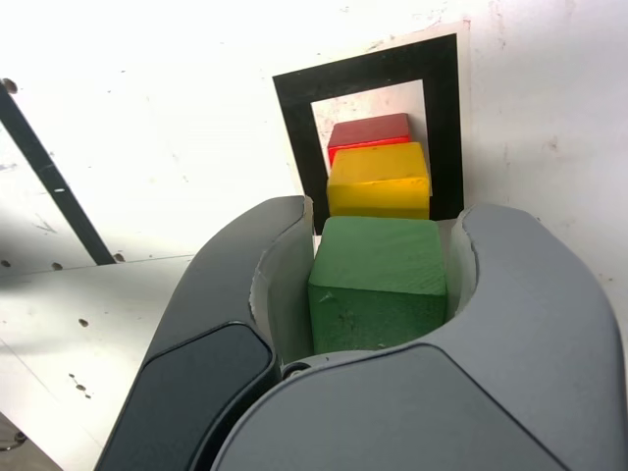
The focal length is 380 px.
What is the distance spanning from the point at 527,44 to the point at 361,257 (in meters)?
0.150

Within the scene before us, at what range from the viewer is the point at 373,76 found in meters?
0.205

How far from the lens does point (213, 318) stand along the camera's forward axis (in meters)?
0.076

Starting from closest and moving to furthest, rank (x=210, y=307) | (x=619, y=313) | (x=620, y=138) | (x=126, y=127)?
(x=210, y=307) < (x=620, y=138) < (x=126, y=127) < (x=619, y=313)

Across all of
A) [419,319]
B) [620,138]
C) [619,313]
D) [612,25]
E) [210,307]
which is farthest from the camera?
[619,313]

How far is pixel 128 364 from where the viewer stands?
1.271 ft

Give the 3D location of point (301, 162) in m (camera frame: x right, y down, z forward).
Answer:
(-0.006, -0.046, 0.238)

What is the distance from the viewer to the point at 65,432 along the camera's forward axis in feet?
1.622

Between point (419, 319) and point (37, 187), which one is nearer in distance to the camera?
point (419, 319)

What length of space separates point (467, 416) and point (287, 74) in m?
0.199

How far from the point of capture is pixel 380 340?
0.386ft

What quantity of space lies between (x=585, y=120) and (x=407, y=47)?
10.2 centimetres

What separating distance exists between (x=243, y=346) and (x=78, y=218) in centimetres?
27.8

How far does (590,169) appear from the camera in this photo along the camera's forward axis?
0.702 ft

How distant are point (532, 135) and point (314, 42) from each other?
0.423 ft

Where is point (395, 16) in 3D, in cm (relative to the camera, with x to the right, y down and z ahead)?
(4.2, -10.9, 18.8)

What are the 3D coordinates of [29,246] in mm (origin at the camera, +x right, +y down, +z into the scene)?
(-234, 9, 315)

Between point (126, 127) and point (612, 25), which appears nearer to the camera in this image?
point (612, 25)

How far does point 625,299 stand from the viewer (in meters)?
0.257

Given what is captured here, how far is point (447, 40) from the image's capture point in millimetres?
191

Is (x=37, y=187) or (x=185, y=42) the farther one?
(x=37, y=187)

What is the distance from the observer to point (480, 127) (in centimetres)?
21.1

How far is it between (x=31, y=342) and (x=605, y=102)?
0.515 m
